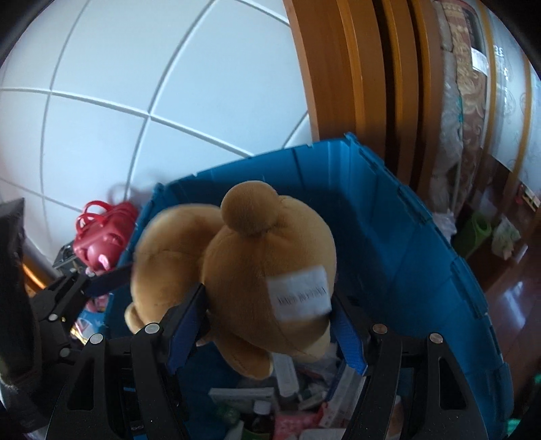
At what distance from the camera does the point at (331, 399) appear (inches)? 9.3 inches.
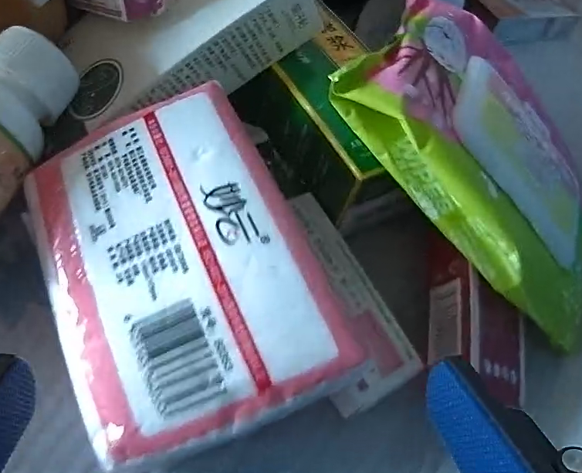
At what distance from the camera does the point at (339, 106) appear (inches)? 6.3 inches.
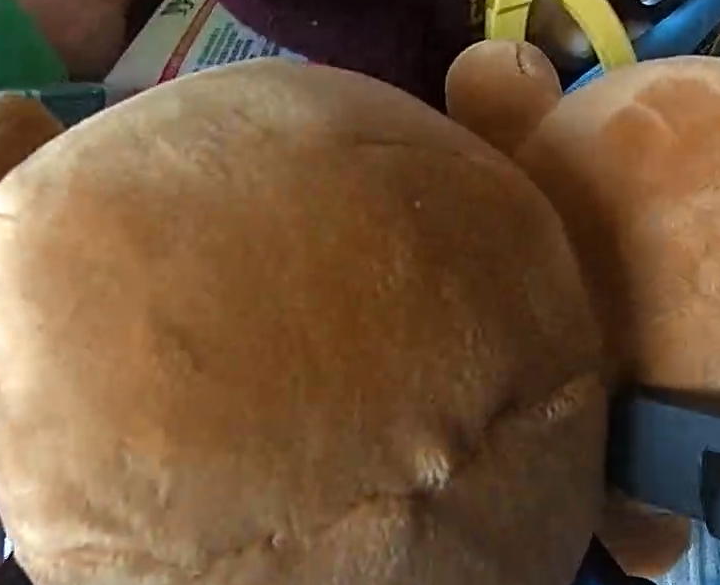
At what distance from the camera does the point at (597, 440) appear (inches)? 3.2 inches.
